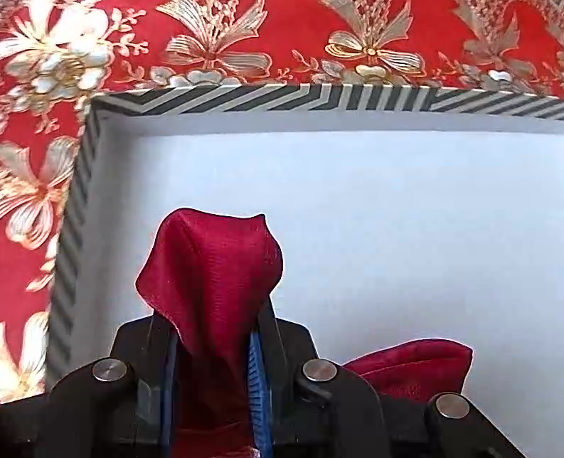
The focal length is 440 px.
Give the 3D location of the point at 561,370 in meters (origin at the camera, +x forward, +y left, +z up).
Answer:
(0.197, -0.156, -0.080)

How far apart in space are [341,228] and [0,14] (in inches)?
10.90

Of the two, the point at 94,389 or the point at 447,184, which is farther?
the point at 447,184

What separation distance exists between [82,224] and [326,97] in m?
0.13

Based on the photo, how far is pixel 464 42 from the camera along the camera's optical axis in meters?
0.29

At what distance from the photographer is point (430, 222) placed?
8.78 inches

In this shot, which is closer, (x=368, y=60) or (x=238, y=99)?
(x=238, y=99)

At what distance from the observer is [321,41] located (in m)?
0.27

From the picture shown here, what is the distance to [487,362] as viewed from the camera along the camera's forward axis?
19.7 cm

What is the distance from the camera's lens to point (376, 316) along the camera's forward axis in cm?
20.1

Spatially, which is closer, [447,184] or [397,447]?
[397,447]

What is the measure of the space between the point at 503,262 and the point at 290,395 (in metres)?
0.19

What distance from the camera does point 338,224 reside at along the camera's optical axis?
0.712 ft

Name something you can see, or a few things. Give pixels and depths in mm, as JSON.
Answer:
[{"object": "shallow white tray", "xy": [392, 217], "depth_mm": 222}]

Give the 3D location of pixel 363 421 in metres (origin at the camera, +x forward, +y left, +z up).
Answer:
(0.070, -0.015, -0.033)

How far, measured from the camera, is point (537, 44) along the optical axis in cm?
30.3

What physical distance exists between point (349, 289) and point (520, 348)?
0.10m

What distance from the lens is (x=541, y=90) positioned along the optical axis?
0.28 m
